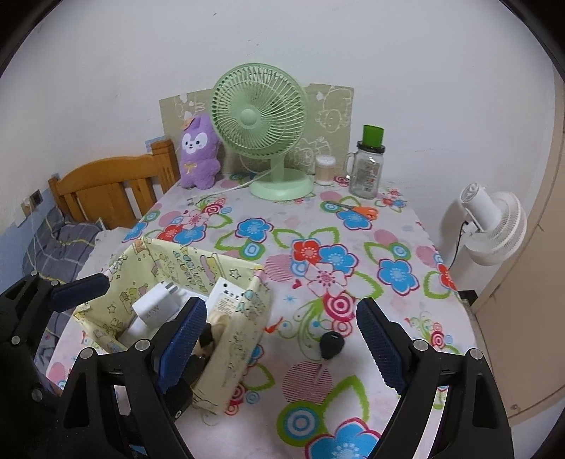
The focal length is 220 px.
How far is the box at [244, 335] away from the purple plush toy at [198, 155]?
~517 millimetres

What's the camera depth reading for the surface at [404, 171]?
603 millimetres or so.

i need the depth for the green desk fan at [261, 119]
368 millimetres, roughly.

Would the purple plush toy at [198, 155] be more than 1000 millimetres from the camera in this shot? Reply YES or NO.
NO

